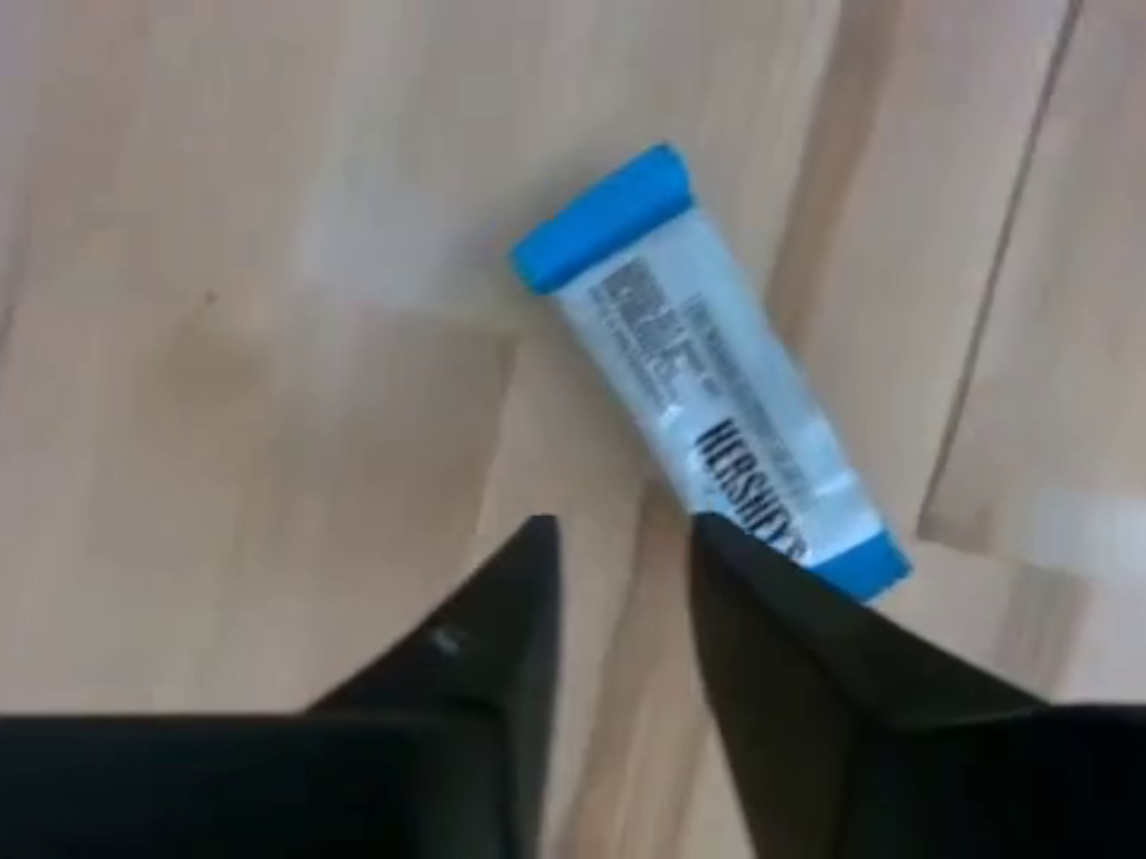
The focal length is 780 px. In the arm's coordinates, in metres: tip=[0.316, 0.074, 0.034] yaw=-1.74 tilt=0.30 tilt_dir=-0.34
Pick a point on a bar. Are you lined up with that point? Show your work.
Bar: pixel (710, 399)
Spot straight below the gripper: (612, 507)
Offset right in the image ≈ 0.017 m
Offset up in the image ≈ 0.021 m
Image right, in the arm's axes = (cos(yaw), sin(yaw)) = (cos(-1.74), sin(-1.74)) = (-0.168, -0.986)
Image up, in the arm's axes = (-sin(yaw), cos(yaw)) = (0.986, -0.168)
Move = offset right × image right + offset up × image up = 0.017 × (-0.168, -0.986) + 0.021 × (0.986, -0.168) = (0.018, -0.020) m
New position = tip + move = (0.316, 0.074) + (0.018, -0.020) = (0.334, 0.054) m
Length of the move = √(0.018² + (-0.020)²) = 0.027 m
Lined up (within 0.02 m)? 0.027 ≥ 0.02, so no
